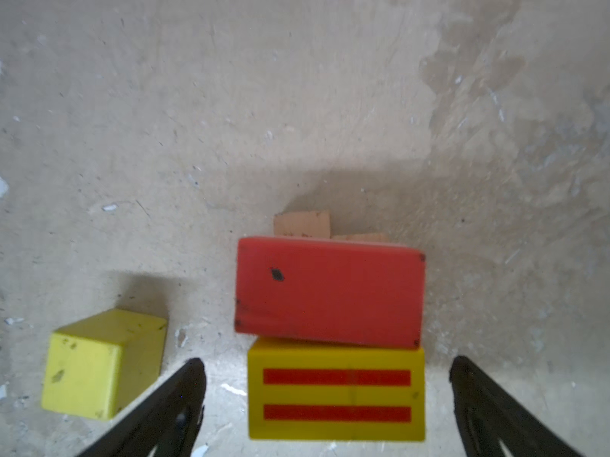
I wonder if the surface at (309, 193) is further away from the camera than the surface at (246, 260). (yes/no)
yes
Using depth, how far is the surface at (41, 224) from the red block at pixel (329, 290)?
15.5 cm or so.
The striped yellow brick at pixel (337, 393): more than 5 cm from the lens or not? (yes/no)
yes
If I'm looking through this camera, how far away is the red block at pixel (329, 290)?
Around 8.1 cm.
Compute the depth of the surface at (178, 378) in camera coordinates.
Looks like 8.7 cm.
